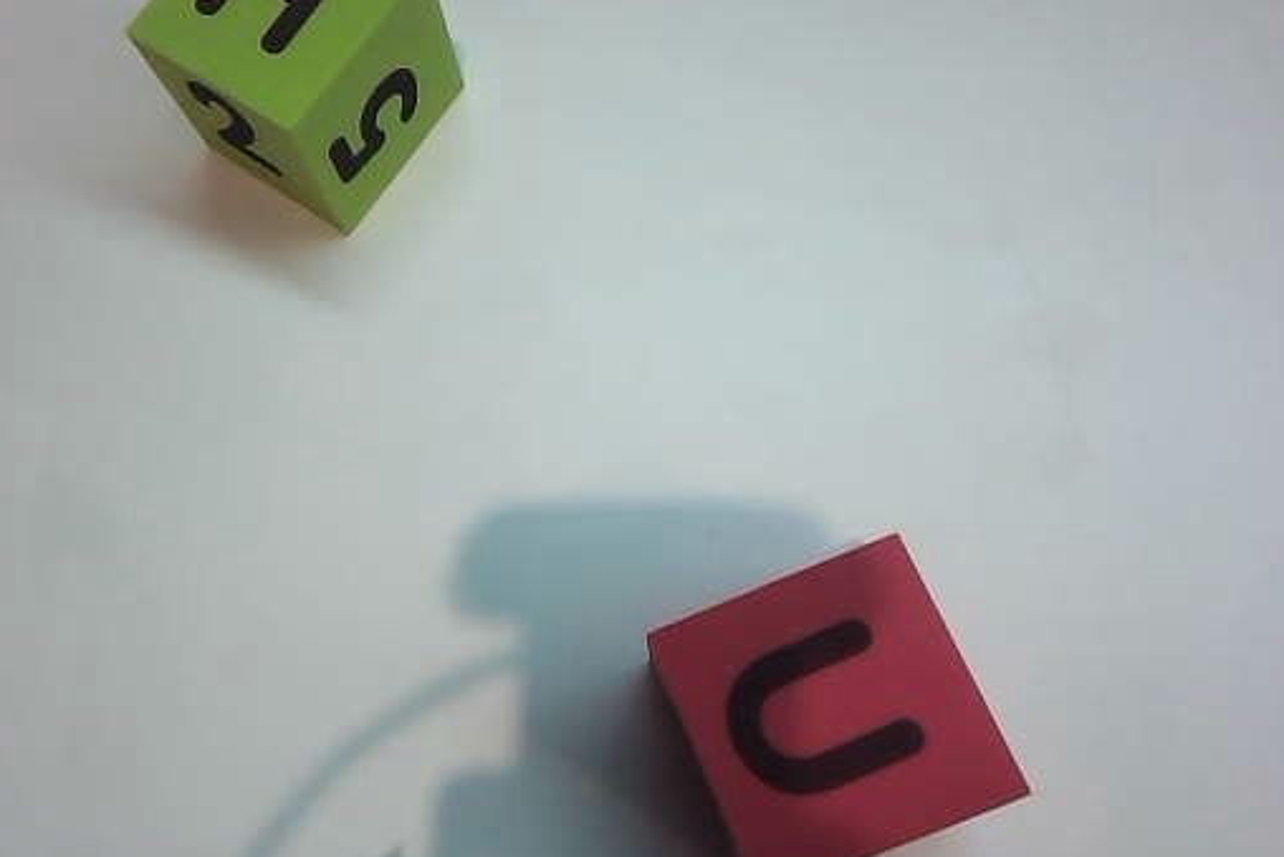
**Putting the green block at (294, 39) into the spot the red block at (845, 736) currently occupies means moving it which way in the image, right or left?**
Right.

**To increase the gap between the red block at (845, 736) and the green block at (294, 39) by moving only the red block at (845, 736), do I sweep it left or right in the image?**
Right.

